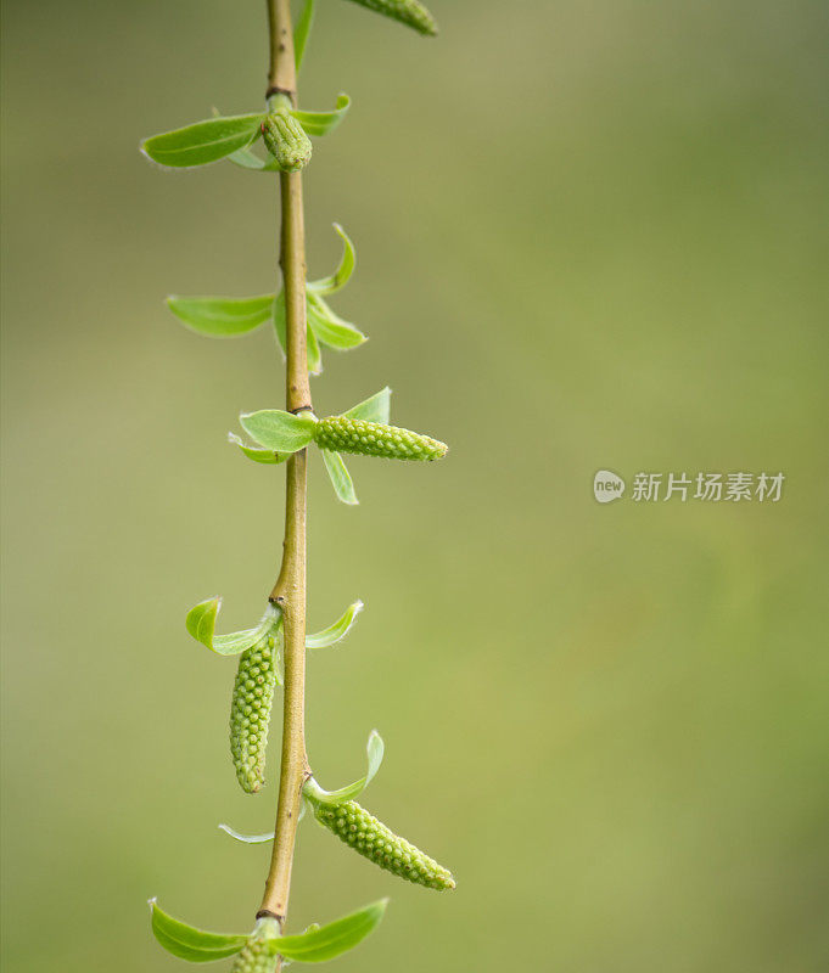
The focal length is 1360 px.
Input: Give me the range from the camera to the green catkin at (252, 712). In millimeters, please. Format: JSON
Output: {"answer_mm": 177}
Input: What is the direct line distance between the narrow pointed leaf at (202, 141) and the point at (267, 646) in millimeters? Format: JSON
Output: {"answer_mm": 71}
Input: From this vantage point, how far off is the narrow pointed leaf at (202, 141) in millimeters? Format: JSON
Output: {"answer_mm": 189}
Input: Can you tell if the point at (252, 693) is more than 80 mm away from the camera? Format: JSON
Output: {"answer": true}
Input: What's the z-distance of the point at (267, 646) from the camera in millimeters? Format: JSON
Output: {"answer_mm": 178}
